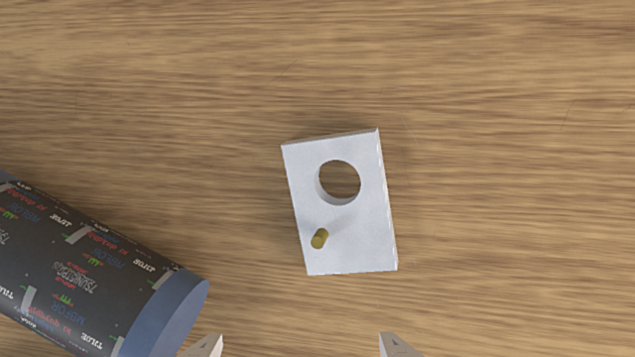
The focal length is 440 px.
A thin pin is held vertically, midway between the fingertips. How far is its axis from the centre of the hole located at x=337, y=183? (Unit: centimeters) about 3 cm
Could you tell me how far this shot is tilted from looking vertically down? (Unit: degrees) about 21°
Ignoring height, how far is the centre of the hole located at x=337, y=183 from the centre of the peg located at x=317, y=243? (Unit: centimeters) about 3 cm
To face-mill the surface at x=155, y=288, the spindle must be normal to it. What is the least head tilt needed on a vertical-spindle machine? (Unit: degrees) about 70°
